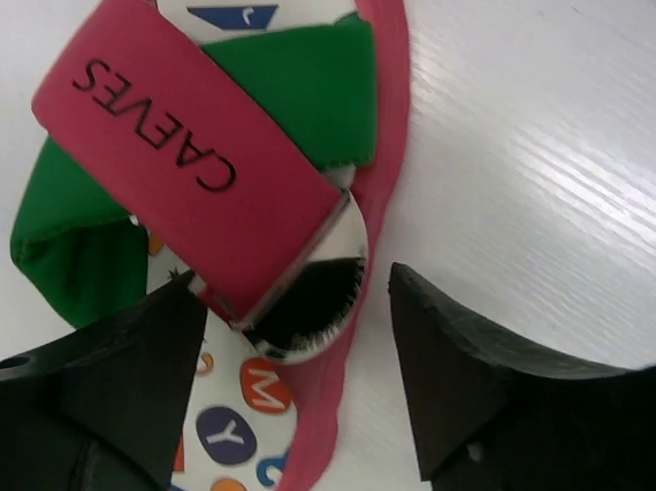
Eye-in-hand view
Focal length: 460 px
For this image, determine the depth of the red strap. Give it in centimetres. Answer: 11.2
Based on this photo, what's the distance between the flip-flop at [79, 248] and the red strap at [134, 100] in centimetres? Answer: 5.8
How much is the width of the red strap in centimetres? Answer: 4.2
Distance of the flip-flop from the lens in centimetres? Answer: 14.3
wondering how long the red strap is
Give it in centimetres. Answer: 8.1
